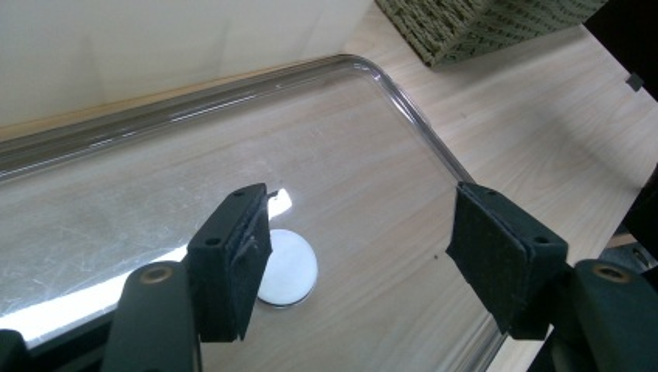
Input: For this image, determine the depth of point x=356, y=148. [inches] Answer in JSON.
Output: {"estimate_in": 8.3}
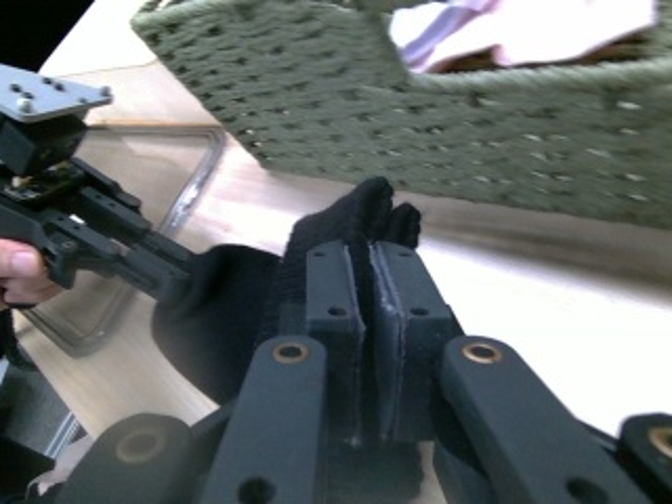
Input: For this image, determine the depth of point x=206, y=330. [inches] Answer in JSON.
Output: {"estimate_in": 9.0}
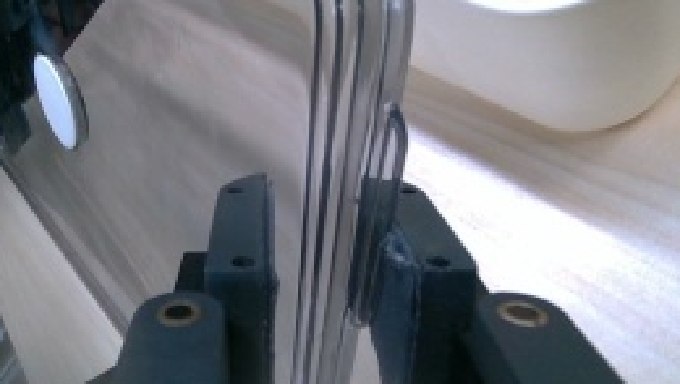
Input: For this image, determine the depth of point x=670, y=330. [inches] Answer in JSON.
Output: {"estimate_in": 6.5}
